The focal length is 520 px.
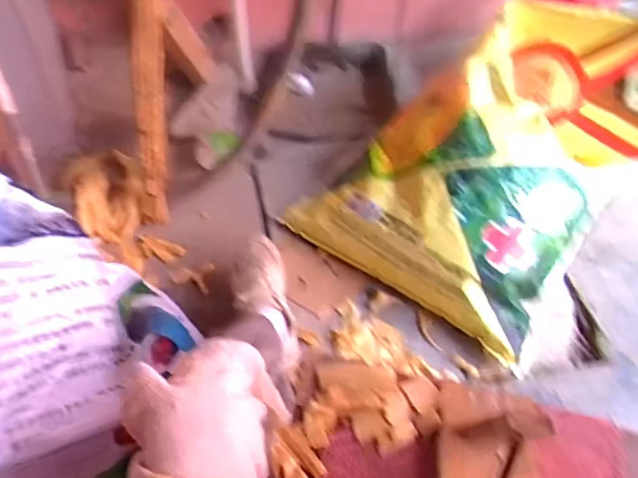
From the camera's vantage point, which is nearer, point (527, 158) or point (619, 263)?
point (527, 158)

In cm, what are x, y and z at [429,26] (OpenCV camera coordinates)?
(25.1, -49.8, 131.0)

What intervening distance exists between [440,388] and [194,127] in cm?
79.7

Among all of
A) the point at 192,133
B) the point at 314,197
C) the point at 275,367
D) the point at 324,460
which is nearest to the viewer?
the point at 324,460

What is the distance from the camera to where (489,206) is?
87.2 cm

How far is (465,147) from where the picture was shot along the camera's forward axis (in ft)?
2.917

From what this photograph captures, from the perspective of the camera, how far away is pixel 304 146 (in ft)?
3.589

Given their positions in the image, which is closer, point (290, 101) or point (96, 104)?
point (96, 104)

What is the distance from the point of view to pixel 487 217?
873 millimetres

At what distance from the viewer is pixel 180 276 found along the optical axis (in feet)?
3.100

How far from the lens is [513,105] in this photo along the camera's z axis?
2.958ft

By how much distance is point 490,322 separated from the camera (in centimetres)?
89.3

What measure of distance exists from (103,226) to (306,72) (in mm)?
616

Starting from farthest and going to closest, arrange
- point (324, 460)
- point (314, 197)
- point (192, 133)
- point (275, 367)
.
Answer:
point (192, 133) > point (314, 197) > point (275, 367) > point (324, 460)

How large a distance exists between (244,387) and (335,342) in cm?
39.1

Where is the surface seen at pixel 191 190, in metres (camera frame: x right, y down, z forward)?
(-0.267, -0.100, 1.064)

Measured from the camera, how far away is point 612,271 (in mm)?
1167

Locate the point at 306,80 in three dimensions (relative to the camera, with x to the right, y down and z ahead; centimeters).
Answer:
(-3.4, -35.8, 122.2)

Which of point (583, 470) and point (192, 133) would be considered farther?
point (192, 133)

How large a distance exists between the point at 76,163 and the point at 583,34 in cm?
94.6

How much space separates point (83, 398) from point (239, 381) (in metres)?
0.324

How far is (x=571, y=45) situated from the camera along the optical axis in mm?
952

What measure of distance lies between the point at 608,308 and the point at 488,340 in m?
0.267
